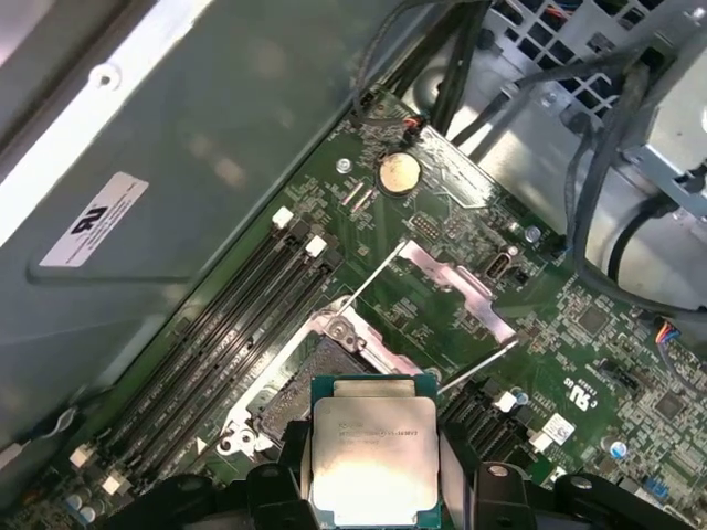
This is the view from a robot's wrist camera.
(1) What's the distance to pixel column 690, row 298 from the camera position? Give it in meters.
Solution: Approx. 0.233 m.
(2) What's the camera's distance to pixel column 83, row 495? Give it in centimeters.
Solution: Approx. 21.7 cm.
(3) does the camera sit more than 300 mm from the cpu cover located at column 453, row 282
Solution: No.
